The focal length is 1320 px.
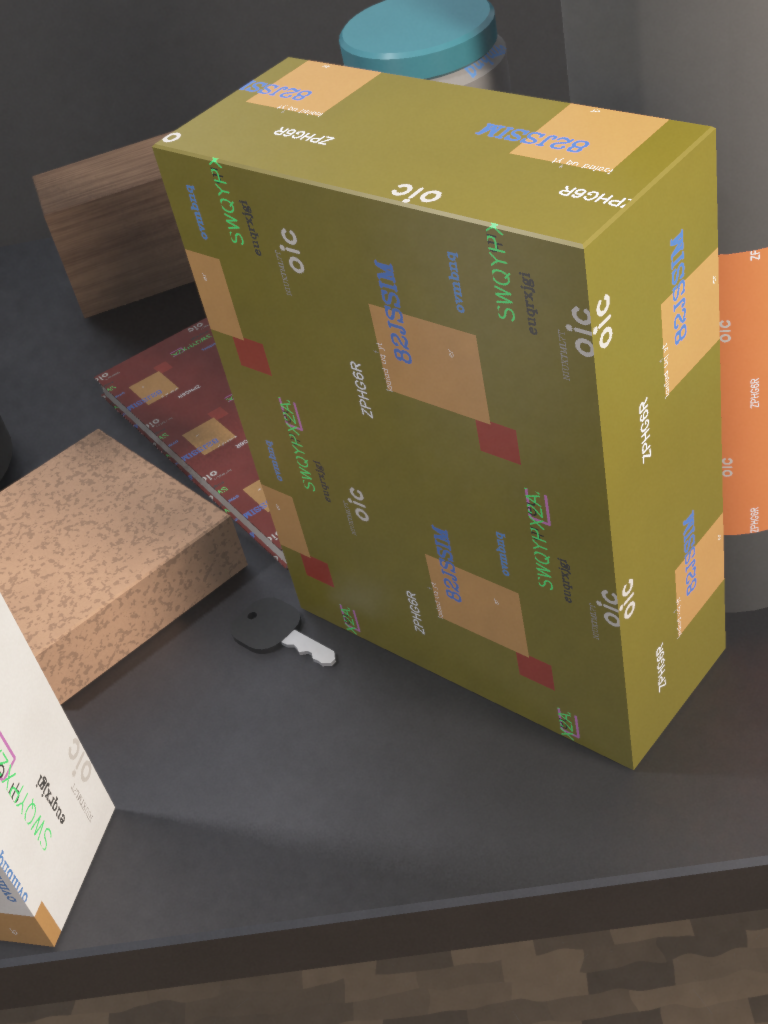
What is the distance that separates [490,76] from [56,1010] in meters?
1.16

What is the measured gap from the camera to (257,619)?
53.1cm

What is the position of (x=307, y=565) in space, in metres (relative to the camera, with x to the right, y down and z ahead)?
(-0.030, 0.021, 0.508)

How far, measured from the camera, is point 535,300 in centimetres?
33.5

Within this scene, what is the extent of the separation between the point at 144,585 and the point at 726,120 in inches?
11.20

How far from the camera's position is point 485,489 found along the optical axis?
0.40 meters

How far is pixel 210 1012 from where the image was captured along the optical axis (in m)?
1.38

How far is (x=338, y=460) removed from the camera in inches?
17.52

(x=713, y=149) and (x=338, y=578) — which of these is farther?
(x=338, y=578)

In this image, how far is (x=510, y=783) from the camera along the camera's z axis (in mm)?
453

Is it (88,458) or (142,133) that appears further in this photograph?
(142,133)

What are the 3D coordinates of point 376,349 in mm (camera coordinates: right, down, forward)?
(-2, -48, 392)

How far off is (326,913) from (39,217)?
0.90 meters

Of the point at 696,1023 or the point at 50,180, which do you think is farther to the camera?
the point at 696,1023

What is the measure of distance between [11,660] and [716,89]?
0.27 m

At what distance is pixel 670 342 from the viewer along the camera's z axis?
1.198ft

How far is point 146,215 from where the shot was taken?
715mm

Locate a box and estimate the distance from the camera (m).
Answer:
(105, 557), 0.535 m
